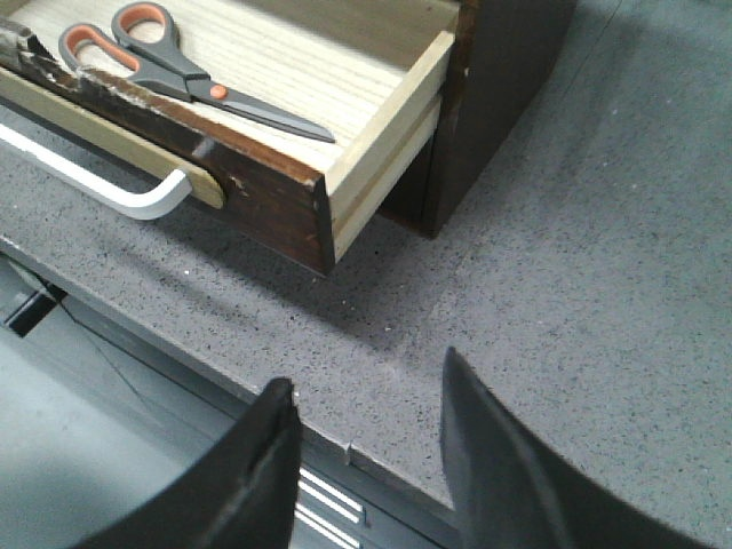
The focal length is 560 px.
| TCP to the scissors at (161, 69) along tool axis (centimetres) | 27.8 |
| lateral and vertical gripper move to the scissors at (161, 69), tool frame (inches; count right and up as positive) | (-5.2, 2.3) |
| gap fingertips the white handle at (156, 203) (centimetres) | 19.6 |
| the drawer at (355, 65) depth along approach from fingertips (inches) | 11.7 |
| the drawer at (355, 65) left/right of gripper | left |
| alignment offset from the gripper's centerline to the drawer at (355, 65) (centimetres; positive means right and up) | (-1.0, 6.1) |
